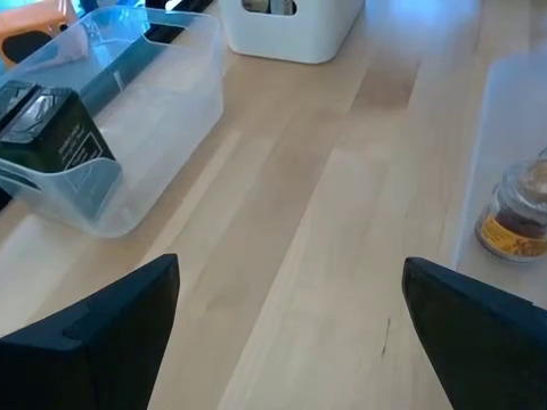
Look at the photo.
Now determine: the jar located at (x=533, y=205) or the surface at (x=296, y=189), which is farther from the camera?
The surface at (x=296, y=189)

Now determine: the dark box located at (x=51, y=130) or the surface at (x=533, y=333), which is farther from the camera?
The dark box located at (x=51, y=130)

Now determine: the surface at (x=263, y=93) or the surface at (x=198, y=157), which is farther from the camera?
The surface at (x=263, y=93)

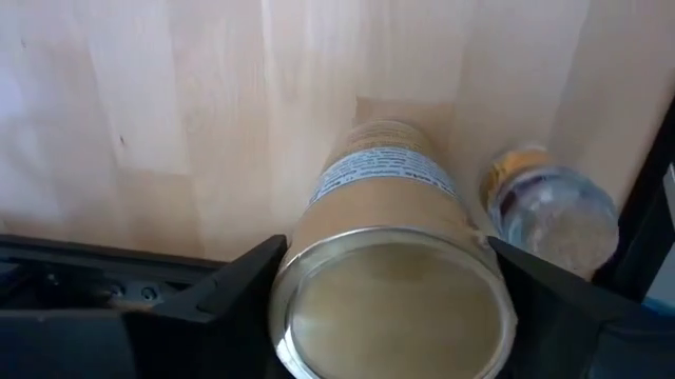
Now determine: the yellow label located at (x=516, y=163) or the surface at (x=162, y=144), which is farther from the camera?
The surface at (x=162, y=144)

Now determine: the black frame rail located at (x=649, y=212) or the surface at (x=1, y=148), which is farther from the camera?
The surface at (x=1, y=148)

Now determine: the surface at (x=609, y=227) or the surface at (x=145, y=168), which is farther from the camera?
The surface at (x=145, y=168)

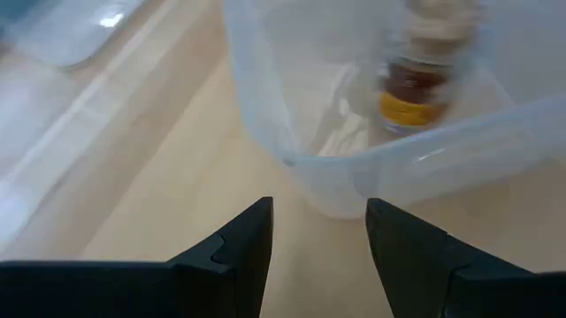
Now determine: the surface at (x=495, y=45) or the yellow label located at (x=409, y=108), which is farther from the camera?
The surface at (x=495, y=45)

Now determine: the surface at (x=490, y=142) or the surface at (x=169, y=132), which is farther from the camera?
The surface at (x=169, y=132)

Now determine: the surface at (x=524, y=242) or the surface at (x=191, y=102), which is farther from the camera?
The surface at (x=191, y=102)

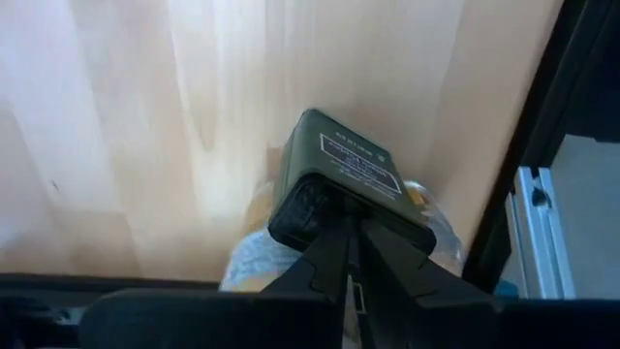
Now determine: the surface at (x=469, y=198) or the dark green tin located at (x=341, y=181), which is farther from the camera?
The surface at (x=469, y=198)

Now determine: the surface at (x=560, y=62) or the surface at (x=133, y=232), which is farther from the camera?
The surface at (x=133, y=232)

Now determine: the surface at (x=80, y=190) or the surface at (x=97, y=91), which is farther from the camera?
The surface at (x=80, y=190)

